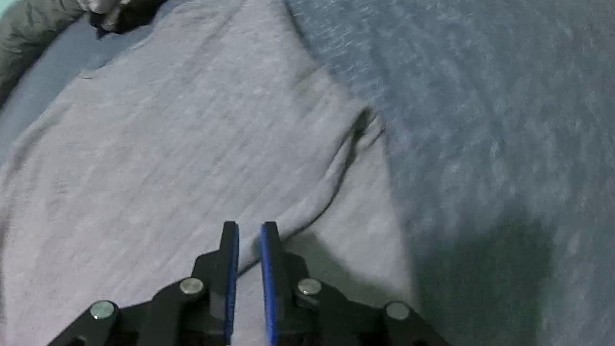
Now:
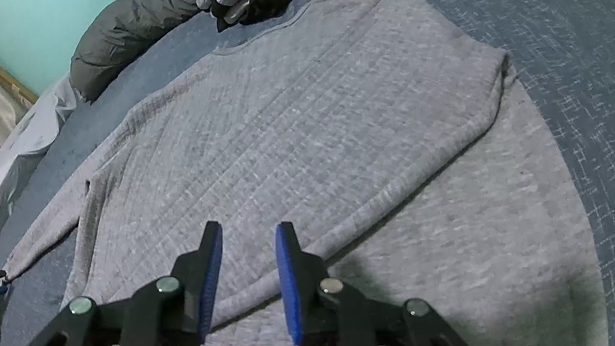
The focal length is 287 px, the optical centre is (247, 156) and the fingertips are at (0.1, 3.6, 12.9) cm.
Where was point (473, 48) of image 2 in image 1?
[319, 100]
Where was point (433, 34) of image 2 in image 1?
[271, 77]
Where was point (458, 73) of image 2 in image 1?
[290, 139]
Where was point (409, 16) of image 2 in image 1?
[256, 42]
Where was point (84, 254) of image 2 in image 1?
out of view
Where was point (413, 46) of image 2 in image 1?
[248, 90]
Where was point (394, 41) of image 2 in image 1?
[232, 80]
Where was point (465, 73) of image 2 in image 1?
[299, 141]
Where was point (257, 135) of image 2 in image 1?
[100, 192]
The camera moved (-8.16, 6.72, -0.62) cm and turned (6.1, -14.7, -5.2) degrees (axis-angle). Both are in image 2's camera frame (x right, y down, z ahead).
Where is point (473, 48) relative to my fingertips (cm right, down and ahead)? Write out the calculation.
In image 1: (319, 100)
Lens distortion: too large to triangulate
Estimated depth: about 14.7 cm
Right of the camera: about 16.3 cm
Down from the camera: about -7.8 cm
Offset = (right, down, depth) - fingertips = (16.3, -7.8, 14.7) - (0.1, 3.6, 12.9) = (16.2, -11.4, 1.8) cm
Between the fingers? no
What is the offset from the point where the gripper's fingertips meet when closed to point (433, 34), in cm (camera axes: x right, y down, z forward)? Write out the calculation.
In image 1: (271, 77)
Lens distortion: too large to triangulate
Estimated depth: about 17.7 cm
Right of the camera: about 14.7 cm
Down from the camera: about -9.7 cm
Offset = (right, down, depth) - fingertips = (14.7, -9.7, 17.7) - (0.1, 3.6, 12.9) = (14.6, -13.3, 4.8) cm
Between the fingers? no
